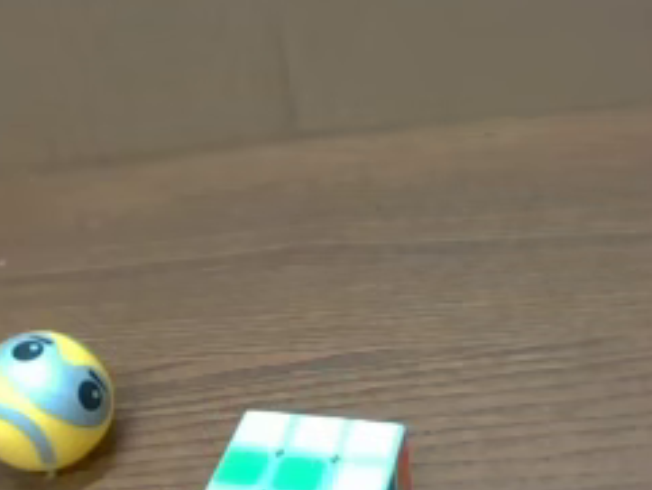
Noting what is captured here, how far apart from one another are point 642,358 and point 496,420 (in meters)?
0.07

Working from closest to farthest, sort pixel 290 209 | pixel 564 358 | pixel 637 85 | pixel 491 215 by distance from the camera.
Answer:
pixel 564 358 < pixel 491 215 < pixel 290 209 < pixel 637 85

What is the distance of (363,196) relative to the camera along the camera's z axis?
540mm

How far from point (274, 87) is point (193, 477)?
12.97 inches

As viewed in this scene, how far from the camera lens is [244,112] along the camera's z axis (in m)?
0.62

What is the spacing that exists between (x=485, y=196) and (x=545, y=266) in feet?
0.27

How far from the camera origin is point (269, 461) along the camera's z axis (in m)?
0.27

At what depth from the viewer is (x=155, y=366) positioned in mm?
419

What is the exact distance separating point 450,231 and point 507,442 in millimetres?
169

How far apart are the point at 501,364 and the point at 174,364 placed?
6.05 inches

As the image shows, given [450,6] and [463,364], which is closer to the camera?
[463,364]

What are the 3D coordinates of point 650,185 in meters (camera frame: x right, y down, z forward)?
(0.180, -0.032, 0.502)

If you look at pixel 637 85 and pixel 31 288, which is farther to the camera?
pixel 637 85

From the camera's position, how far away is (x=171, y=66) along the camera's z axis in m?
0.61

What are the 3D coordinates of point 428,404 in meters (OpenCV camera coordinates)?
(0.043, 0.068, 0.368)

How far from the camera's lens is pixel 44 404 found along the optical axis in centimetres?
33.4

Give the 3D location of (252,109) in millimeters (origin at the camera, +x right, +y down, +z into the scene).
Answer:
(-52, -93, 620)

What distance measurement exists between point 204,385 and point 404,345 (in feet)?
0.31

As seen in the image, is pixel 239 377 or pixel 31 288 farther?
pixel 31 288

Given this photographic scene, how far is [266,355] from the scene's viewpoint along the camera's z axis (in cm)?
41.5

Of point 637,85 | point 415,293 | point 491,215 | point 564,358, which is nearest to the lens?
point 564,358

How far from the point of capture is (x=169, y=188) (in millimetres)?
593

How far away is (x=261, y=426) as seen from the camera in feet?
0.95
